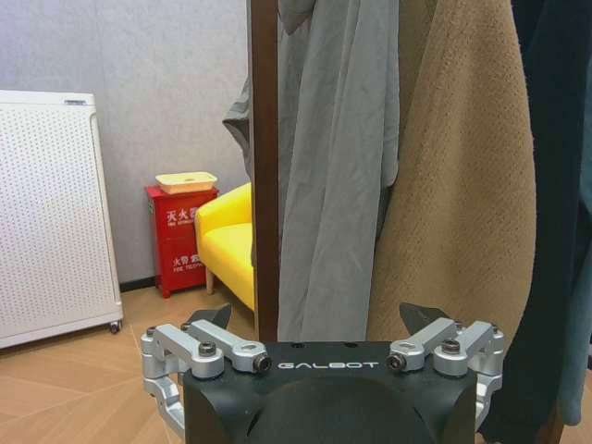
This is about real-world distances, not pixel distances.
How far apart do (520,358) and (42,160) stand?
4.918 feet

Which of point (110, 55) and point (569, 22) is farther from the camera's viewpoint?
point (110, 55)

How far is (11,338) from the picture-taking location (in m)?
1.36

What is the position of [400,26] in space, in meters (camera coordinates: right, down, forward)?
(0.097, -0.190, 0.342)

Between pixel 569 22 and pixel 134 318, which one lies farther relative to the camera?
pixel 134 318

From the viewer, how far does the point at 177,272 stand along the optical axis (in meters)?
1.87

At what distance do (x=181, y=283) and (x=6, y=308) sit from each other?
740mm

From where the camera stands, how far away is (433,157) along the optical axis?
12.85 inches

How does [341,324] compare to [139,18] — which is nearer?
[341,324]

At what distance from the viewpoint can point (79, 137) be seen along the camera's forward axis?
1.32 metres

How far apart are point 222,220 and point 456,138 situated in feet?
5.26

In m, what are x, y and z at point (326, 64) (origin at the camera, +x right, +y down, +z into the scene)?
(0.030, -0.172, 0.384)

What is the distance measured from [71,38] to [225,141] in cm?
83.6

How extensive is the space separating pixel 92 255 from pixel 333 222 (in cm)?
141.2

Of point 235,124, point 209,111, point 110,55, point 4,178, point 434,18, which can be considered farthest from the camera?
point 209,111

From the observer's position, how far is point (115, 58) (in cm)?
169.7

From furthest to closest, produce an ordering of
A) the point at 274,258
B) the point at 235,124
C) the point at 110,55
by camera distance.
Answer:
1. the point at 110,55
2. the point at 235,124
3. the point at 274,258

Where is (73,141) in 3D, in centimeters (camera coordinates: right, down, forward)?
(-82.0, -30.9, 131.7)

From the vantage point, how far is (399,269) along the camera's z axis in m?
0.35

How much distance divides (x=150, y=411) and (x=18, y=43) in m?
1.55

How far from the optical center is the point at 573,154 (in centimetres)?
35.7

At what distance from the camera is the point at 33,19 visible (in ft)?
4.91

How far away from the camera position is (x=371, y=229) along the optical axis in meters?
0.31
